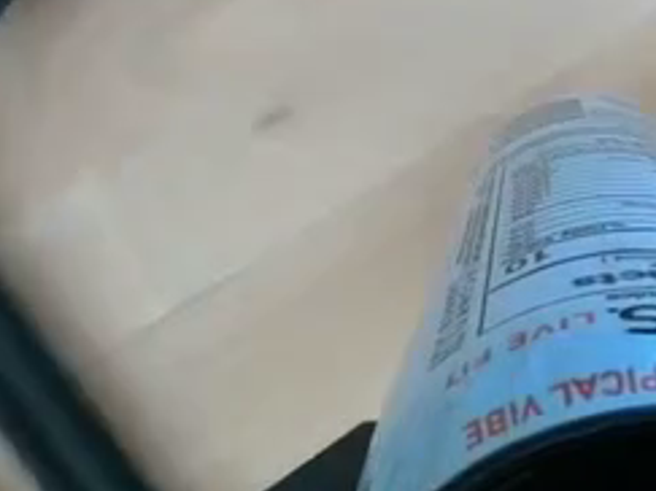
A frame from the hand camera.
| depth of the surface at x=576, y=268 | 7.9 cm |
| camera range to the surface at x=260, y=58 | 26.4 cm |
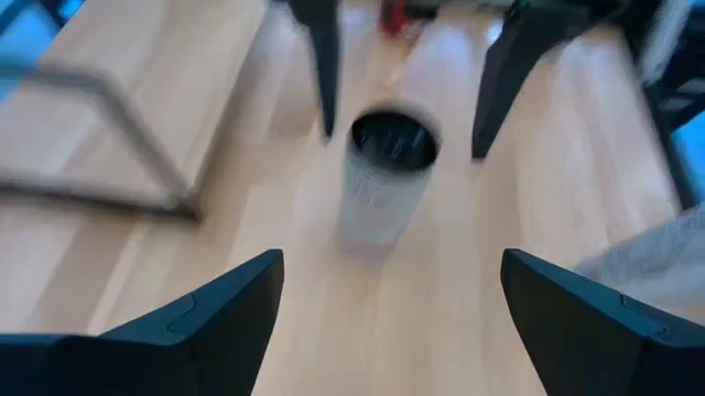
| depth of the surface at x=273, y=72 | 43.5 cm |
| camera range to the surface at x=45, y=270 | 30.4 cm |
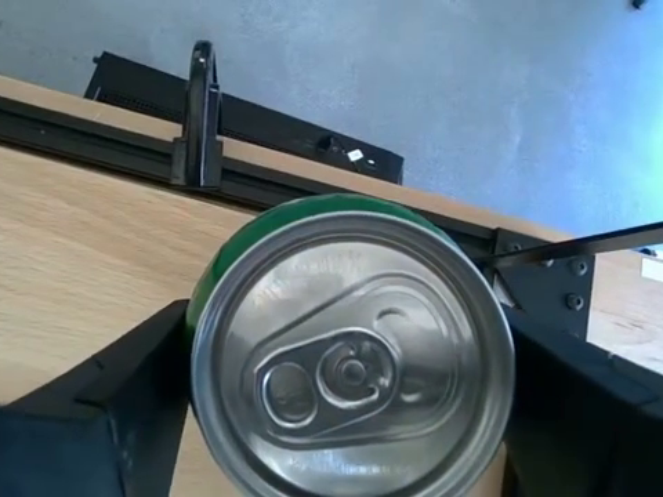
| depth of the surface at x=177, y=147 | 21.4 cm |
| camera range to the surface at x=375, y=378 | 8.0 cm |
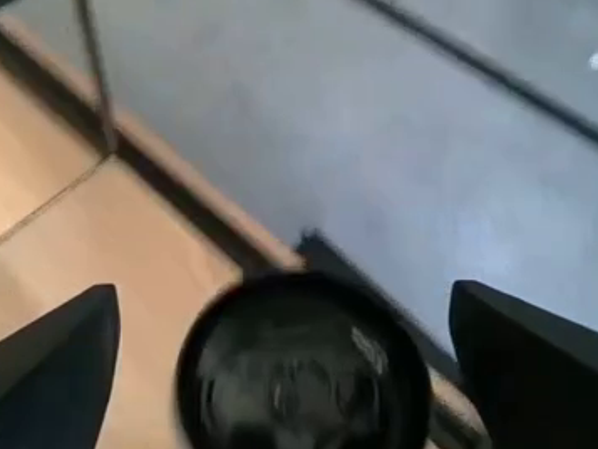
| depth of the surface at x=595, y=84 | 168.5 cm |
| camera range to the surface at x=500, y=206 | 142.4 cm |
